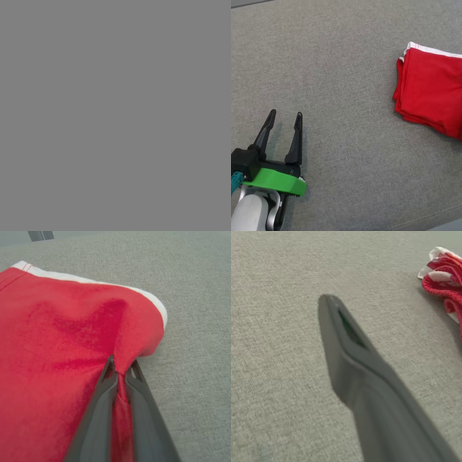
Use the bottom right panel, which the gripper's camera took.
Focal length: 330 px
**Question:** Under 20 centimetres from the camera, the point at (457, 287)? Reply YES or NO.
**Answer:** NO.

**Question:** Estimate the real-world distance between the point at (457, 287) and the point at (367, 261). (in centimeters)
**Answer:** ~8.0 centimetres.

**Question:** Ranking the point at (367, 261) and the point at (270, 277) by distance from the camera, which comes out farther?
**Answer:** The point at (367, 261).

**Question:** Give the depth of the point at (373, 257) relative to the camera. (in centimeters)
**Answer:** ~35.0 centimetres.

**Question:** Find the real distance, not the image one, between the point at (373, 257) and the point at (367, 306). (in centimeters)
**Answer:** ~10.0 centimetres.

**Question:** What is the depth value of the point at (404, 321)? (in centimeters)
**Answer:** ~27.8 centimetres.

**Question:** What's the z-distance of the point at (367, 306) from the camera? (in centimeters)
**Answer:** ~27.0 centimetres.

